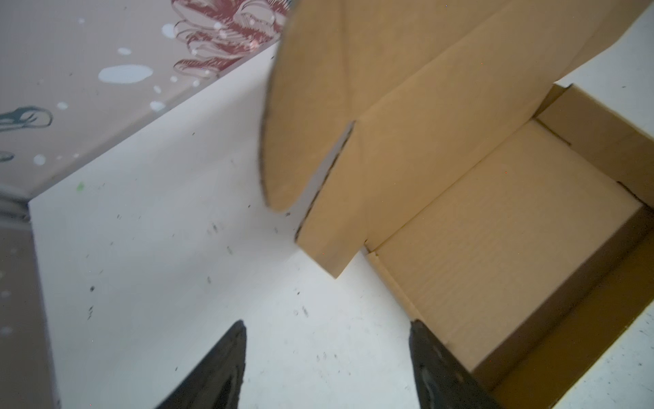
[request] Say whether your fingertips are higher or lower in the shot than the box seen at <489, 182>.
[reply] lower
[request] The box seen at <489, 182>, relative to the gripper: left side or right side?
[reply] right
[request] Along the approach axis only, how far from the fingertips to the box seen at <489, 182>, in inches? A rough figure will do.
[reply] 8 inches
